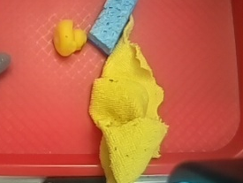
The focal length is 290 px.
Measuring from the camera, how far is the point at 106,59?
0.959 ft

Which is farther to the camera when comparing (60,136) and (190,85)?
(190,85)

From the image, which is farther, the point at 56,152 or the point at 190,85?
the point at 190,85

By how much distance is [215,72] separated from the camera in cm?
32.4

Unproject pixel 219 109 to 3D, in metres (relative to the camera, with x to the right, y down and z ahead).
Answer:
(0.100, 0.018, 0.322)

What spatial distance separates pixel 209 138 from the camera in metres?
0.317

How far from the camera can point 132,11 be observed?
1.005 ft

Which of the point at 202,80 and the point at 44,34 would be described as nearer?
the point at 44,34

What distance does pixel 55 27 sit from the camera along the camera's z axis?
0.283 m

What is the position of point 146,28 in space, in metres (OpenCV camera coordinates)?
(0.026, -0.064, 0.308)

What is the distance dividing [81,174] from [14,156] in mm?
65

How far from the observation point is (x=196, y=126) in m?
0.314

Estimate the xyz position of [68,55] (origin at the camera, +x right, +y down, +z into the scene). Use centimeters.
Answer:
(-4.8, -3.4, 26.9)

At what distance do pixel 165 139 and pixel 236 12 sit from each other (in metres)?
0.155

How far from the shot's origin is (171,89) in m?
0.310

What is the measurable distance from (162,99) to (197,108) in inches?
1.56

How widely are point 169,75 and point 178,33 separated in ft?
0.150

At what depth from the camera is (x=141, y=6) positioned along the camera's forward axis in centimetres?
30.9

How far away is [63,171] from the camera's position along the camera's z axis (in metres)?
0.264

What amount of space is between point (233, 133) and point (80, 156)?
16.0cm

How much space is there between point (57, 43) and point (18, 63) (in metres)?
0.045
